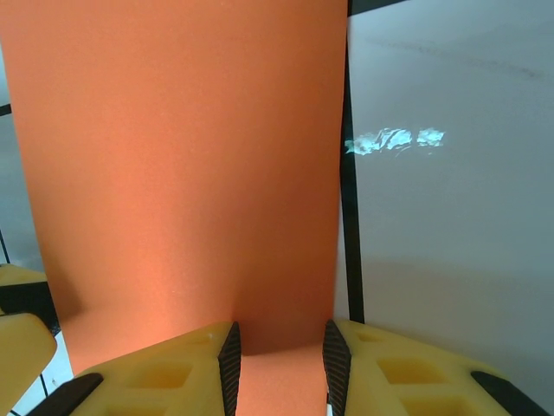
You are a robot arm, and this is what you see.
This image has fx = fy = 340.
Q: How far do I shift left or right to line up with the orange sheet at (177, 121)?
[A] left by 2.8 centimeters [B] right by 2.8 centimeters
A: A
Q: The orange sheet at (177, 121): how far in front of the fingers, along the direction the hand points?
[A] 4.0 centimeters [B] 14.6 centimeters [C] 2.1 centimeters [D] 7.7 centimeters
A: C
